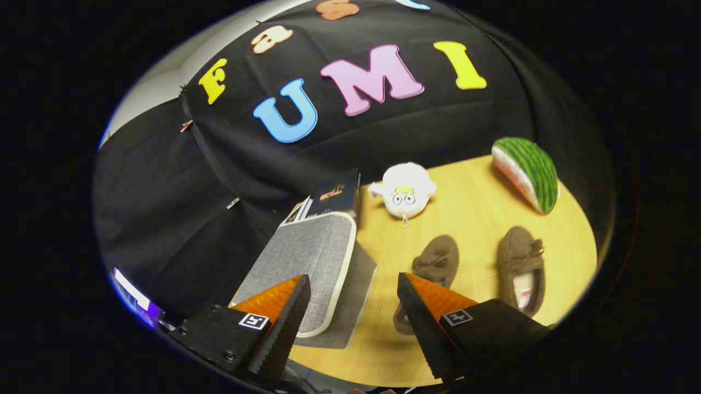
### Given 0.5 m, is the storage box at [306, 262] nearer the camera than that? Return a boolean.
true

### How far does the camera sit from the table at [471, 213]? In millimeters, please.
about 394 mm

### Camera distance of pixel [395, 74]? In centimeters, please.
about 50.8 cm

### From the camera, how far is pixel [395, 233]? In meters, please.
about 0.474 m

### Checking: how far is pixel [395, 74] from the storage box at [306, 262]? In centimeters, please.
about 76.2 cm

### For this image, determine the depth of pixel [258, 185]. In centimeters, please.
about 94.0 cm

